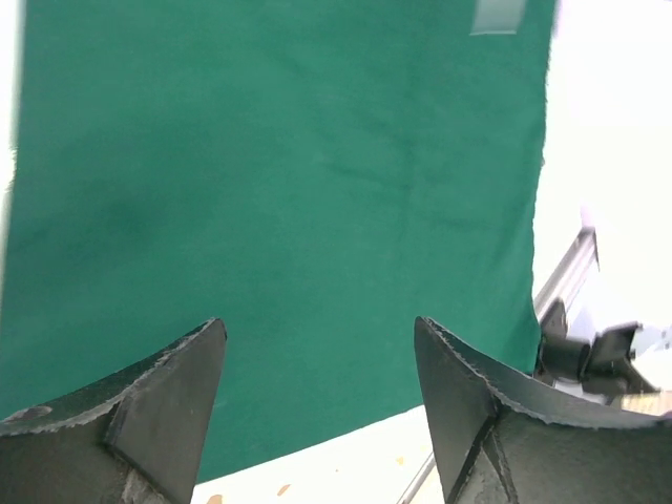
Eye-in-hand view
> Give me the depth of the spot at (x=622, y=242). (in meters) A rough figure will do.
The distance from the camera to the spot at (x=622, y=242) is 0.73 meters.
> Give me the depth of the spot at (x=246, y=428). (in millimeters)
The distance from the camera to the spot at (x=246, y=428) is 287 millimeters.
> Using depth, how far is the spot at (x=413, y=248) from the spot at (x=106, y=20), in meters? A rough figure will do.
The straight-line distance between the spot at (x=413, y=248) and the spot at (x=106, y=20) is 0.29 meters.
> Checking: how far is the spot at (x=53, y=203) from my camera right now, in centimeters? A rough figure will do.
In this image, the depth of the spot at (x=53, y=203) is roughly 20 centimeters.
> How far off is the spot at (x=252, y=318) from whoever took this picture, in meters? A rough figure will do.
Looking through the camera, the spot at (x=252, y=318) is about 0.29 meters away.
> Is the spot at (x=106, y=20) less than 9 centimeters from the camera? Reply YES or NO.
NO
